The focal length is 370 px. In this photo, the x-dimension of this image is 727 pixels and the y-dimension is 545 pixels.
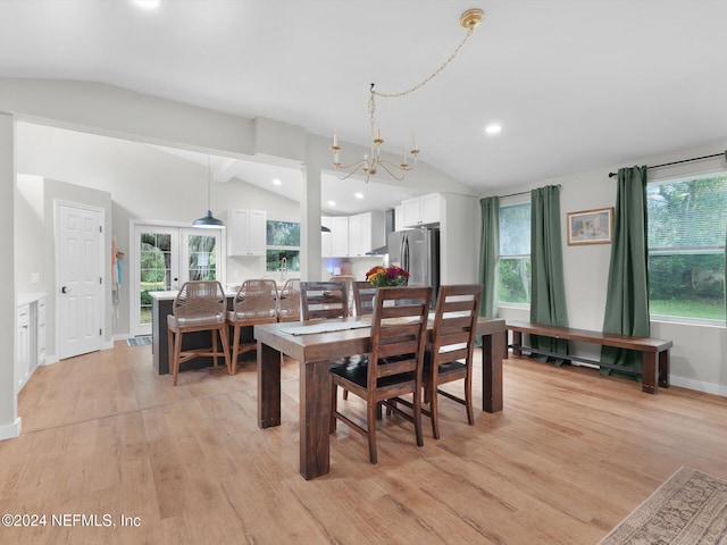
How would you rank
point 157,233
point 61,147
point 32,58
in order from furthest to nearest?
point 157,233
point 61,147
point 32,58

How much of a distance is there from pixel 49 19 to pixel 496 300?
207 inches

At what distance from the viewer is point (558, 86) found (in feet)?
9.70

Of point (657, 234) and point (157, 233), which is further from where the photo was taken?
point (157, 233)

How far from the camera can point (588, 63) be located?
2635 millimetres

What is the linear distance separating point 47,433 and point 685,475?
4.13 m

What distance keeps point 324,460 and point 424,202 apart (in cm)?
426

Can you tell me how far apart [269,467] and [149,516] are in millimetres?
635

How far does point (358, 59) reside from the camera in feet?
8.80

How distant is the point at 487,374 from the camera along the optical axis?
3023mm

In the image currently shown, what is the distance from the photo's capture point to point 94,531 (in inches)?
65.6

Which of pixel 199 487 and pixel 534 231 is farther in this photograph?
pixel 534 231

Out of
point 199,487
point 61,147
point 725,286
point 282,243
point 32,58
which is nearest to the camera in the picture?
point 199,487

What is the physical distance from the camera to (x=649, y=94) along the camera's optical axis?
9.68 feet

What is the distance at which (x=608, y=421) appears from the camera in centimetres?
284

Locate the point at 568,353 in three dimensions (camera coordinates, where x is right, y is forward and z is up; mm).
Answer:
(2507, 4527, -993)

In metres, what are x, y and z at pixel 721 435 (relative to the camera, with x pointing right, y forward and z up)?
(2.53, 2.62, -1.15)

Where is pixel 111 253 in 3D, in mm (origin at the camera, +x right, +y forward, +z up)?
(-3833, 5641, 286)

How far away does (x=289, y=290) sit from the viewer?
4355 millimetres

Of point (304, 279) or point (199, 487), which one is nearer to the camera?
point (199, 487)

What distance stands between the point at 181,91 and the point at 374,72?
1632 millimetres

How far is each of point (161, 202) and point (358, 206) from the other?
346 cm

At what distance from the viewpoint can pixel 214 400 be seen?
3.30 meters
